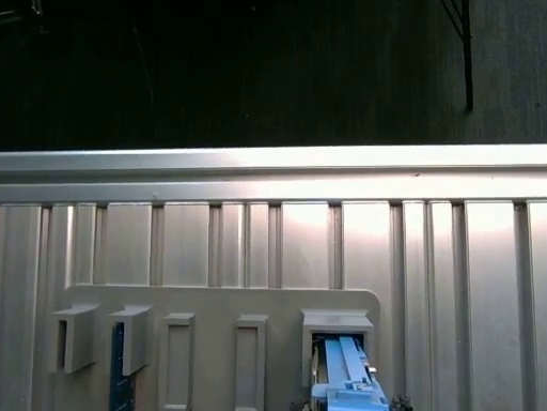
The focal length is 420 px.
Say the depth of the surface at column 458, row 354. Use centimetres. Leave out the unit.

26.1

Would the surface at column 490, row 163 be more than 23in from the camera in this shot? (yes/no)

No

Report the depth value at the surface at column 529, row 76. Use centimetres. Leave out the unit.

98.3

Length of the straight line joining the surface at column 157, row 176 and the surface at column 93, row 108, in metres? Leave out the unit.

0.929

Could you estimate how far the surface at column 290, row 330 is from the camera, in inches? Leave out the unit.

10.2

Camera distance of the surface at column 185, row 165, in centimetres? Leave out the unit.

27.5

